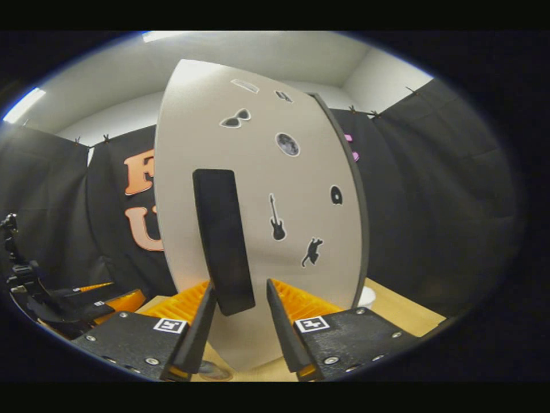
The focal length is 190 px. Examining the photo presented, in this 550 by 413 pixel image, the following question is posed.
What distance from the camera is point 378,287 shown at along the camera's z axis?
425mm

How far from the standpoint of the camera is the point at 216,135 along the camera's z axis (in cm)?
13.3

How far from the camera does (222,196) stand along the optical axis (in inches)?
4.53

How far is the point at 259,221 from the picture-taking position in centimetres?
14.0

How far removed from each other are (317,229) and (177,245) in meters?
0.130

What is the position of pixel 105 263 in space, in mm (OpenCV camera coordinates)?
(-528, 208, 365)

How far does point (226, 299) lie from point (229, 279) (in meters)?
0.019

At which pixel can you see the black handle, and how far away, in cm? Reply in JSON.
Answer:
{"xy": [221, 230], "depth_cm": 11.2}

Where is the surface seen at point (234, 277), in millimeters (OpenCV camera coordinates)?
(-26, 55, 114)

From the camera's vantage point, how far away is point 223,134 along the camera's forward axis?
0.449 feet

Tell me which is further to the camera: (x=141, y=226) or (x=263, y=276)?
(x=141, y=226)

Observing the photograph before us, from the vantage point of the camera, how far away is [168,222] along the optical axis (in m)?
0.101

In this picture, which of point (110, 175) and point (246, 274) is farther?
point (110, 175)

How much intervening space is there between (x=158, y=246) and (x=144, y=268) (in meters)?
0.105

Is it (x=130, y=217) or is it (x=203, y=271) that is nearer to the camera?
(x=203, y=271)

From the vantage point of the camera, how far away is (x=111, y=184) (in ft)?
1.332

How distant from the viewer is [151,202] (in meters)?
0.468

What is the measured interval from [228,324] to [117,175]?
60.6 centimetres

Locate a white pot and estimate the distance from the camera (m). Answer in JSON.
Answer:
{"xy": [364, 295], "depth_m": 0.297}
